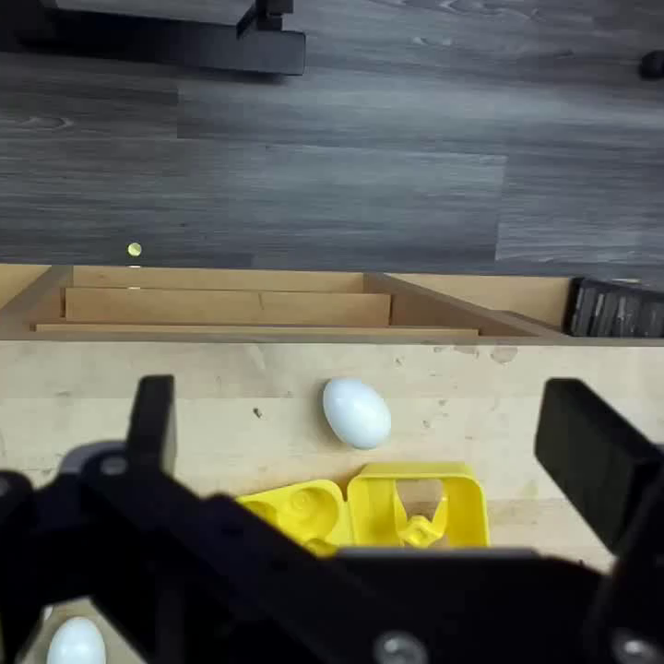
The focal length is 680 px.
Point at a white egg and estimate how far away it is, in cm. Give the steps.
Location: (358, 413)
Edges: (356, 380), (356, 447)
Size in the image = 447 - 380 = 67 px
True size: about 5.2 cm
Depth = focal length * true size / size in the image = 680 * 5.2 / 67 = 52.8 cm
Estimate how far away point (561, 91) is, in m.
1.64
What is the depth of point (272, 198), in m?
1.58
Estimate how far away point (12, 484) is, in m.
0.11
